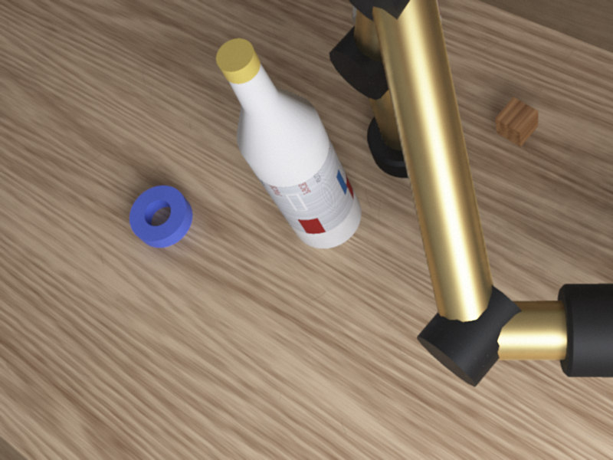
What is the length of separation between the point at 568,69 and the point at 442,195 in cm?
36.1

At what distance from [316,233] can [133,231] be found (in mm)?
219

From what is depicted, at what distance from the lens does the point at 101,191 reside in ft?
3.254

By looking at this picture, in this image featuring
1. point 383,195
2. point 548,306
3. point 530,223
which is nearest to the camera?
point 548,306

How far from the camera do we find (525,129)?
0.858 meters

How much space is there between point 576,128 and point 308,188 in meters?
0.304

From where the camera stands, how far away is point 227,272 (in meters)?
0.907

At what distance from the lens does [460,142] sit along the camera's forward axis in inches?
24.40

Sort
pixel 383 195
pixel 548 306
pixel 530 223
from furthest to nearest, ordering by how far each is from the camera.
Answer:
pixel 383 195
pixel 530 223
pixel 548 306

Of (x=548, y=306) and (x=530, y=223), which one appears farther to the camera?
(x=530, y=223)

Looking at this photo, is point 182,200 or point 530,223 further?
point 182,200

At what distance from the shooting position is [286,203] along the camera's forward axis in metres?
0.792

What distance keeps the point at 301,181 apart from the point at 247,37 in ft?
1.123

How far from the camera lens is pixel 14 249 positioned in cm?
99.1

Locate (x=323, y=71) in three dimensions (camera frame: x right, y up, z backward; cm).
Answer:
(2.0, 18.4, -97.8)

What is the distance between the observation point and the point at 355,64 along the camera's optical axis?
72.0 cm

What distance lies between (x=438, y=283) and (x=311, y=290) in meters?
0.244

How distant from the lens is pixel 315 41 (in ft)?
3.275

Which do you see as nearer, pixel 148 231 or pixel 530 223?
pixel 530 223

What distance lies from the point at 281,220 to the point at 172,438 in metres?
0.255

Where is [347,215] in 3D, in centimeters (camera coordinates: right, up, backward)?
(4.2, 1.4, -85.2)

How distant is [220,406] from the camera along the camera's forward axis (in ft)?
2.788

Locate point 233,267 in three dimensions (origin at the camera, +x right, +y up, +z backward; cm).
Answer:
(-7.9, -4.1, -90.8)
